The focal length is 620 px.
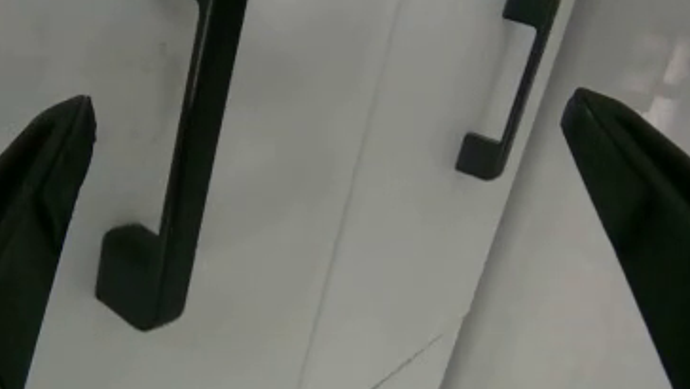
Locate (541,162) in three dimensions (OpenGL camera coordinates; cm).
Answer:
(14.4, 2.4, -47.1)

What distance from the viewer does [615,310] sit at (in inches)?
18.00

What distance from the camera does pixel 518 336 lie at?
501mm

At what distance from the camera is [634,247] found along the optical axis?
11.0 centimetres

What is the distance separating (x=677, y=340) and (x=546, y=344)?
0.41 metres

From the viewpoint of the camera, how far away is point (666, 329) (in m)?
0.10

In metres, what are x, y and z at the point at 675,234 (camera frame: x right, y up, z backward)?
(0.050, -0.006, -0.099)

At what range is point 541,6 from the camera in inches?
13.10

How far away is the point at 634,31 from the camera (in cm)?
42.7

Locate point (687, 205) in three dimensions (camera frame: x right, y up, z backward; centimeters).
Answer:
(5.2, -0.2, -9.9)

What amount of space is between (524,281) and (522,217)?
50 millimetres

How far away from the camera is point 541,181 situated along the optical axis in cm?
47.3

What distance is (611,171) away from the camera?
0.379 ft

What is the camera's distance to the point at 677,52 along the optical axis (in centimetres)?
41.4
